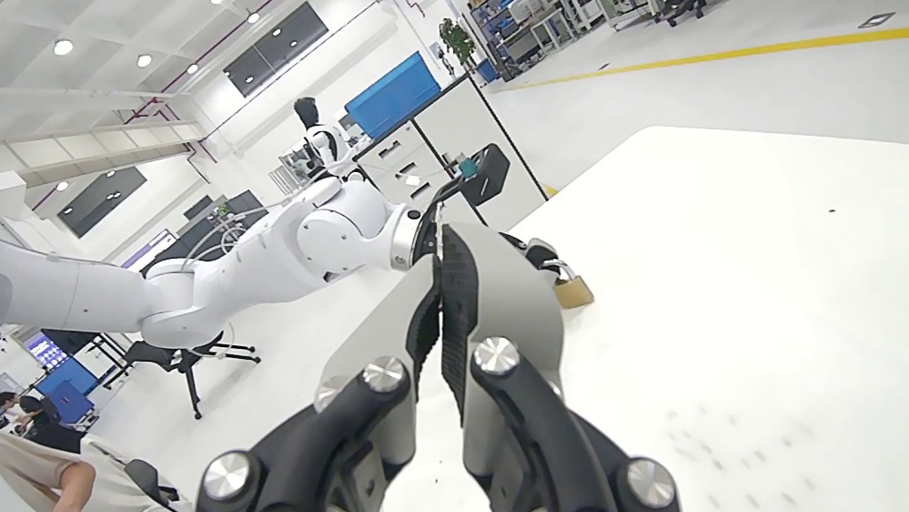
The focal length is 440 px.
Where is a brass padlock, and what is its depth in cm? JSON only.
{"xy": [574, 294], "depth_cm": 47.2}
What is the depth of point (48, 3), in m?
3.387
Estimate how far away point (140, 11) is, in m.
4.438
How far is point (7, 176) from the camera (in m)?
4.126
